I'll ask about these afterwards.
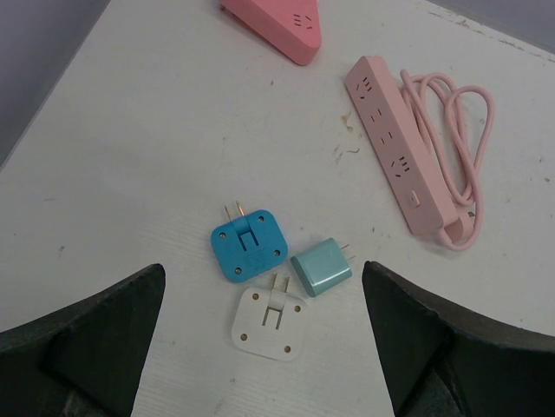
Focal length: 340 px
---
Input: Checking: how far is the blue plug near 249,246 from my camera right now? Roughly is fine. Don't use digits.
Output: Thirty-one centimetres
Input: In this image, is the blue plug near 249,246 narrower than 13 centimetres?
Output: Yes
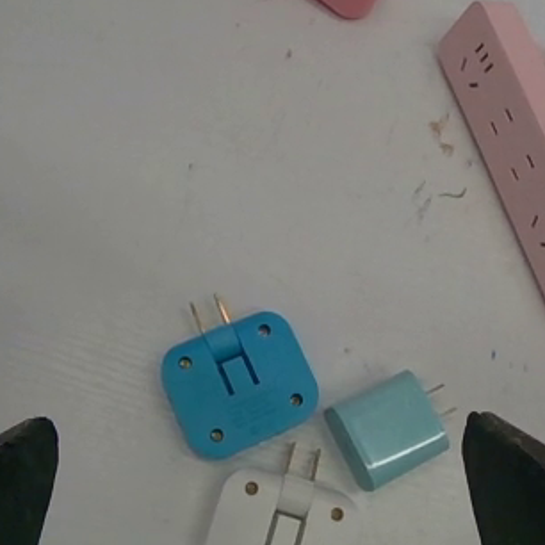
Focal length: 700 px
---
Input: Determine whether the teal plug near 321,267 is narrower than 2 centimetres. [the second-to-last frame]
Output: No
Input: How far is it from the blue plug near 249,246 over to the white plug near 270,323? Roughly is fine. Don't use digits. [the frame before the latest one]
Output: Seven centimetres
